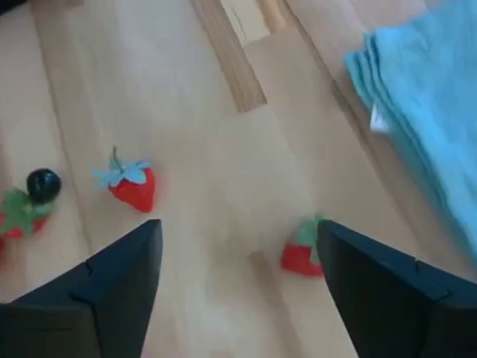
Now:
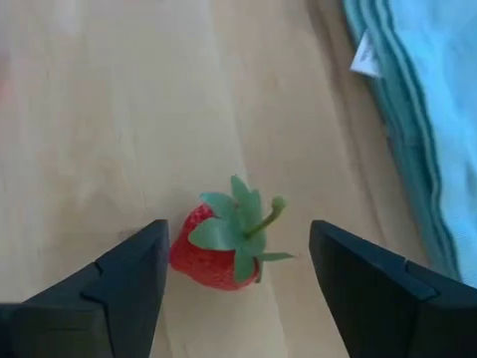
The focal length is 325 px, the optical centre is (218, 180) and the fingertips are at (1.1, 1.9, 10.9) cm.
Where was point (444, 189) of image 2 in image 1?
[449, 195]
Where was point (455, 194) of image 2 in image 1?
[459, 197]
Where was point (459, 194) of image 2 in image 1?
[462, 196]
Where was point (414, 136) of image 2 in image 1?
[420, 164]
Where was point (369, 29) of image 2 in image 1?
[376, 101]
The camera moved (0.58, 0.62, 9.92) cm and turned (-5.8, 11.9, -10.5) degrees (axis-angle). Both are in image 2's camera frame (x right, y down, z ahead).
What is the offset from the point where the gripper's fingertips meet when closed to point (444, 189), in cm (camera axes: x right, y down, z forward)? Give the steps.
Match in image 1: (449, 195)
Lens distortion: small
Corrected for the turn = (449, 195) rotated by (5.8, -11.9, 10.5) degrees = (356, 194)
Shift in x = 356 - 444 = -88 px
Pixels from centre = 356 - 218 = 138 px
Depth = (focal length * move right - pixels from centre * move ahead) / shift = (325 * 0.58 - 138 * 9.92) / (-88) = (188.5 - 1368.96) / (-88) = -1180.46 / (-88) = 13.4 cm
Right of the camera = (x - centre x) * depth / focal length = (444 - 218) * 13.4 / 325 = 9.3 cm
Down from the camera = (y - centre y) * depth / focal length = (189 - 180) * 13.4 / 325 = 0.4 cm
Offset = (right, down, depth) - fingertips = (9.3, 0.4, 13.4) - (1.1, 1.9, 10.9) = (8.2, -1.5, 2.5) cm
Between the fingers? no
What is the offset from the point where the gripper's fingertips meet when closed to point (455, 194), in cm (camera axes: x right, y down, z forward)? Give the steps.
Match in image 1: (459, 197)
Lens distortion: small
Corrected for the turn = (459, 197) rotated by (5.8, -11.9, 10.5) degrees = (363, 197)
Shift in x = 363 - 455 = -92 px
Pixels from centre = 363 - 218 = 145 px
Depth = (focal length * move right - pixels from centre * move ahead) / shift = (325 * 0.58 - 145 * 9.92) / (-92) = (188.5 - 1438.4) / (-92) = -1249.9 / (-92) = 13.6 cm
Right of the camera = (x - centre x) * depth / focal length = (455 - 218) * 13.6 / 325 = 9.9 cm
Down from the camera = (y - centre y) * depth / focal length = (194 - 180) * 13.6 / 325 = 0.6 cm
Offset = (right, down, depth) - fingertips = (9.9, 0.6, 13.6) - (1.1, 1.9, 10.9) = (8.8, -1.3, 2.7) cm
Between the fingers? no
